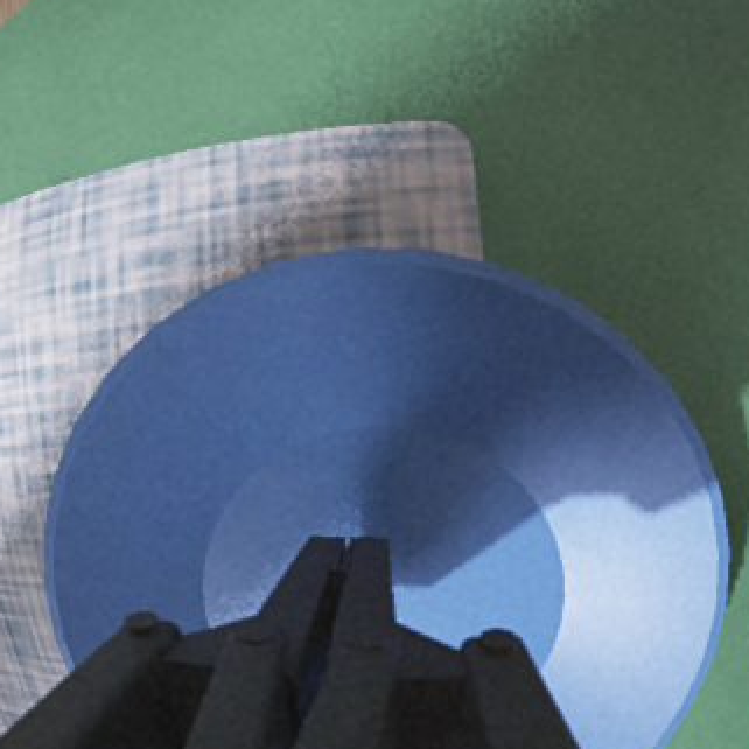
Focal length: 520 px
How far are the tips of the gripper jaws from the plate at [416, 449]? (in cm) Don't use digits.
Three centimetres.
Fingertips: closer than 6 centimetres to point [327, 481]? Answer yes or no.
Yes.
